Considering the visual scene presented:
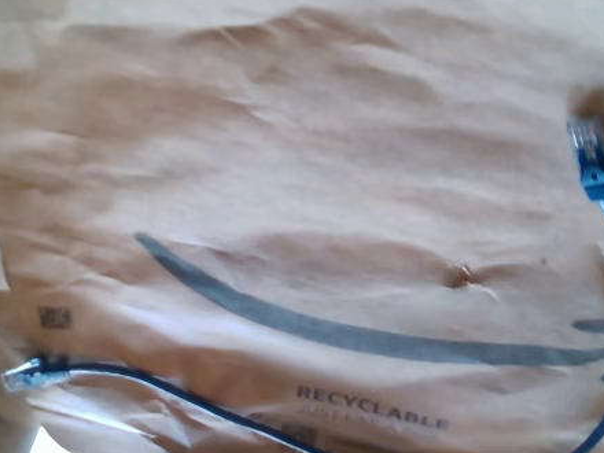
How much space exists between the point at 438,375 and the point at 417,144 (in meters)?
0.172

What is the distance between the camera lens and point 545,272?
1.254ft

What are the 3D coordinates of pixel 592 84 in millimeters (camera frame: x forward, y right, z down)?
(300, 104, -51)

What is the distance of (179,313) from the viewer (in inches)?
18.03

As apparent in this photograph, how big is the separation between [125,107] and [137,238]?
89mm

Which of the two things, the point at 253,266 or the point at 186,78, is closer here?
the point at 186,78

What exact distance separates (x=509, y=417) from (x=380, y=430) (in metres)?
0.080

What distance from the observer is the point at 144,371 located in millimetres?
506

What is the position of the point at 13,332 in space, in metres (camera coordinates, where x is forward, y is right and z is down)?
(0.498, -0.171, 0.063)

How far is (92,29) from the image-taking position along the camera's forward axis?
30.9 centimetres

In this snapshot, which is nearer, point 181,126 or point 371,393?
point 181,126

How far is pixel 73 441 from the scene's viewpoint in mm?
581

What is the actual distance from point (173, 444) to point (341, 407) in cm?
12.5

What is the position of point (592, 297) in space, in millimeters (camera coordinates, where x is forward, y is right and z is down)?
(390, 134, 33)

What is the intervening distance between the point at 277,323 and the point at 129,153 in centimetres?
13.3

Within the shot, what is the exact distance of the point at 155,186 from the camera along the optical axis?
379mm

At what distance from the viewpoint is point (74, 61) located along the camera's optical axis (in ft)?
1.070

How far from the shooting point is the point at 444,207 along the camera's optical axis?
0.359 metres

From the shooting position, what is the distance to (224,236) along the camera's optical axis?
0.399m

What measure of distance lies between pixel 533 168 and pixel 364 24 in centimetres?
9.8

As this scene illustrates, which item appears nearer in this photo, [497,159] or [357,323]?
[497,159]
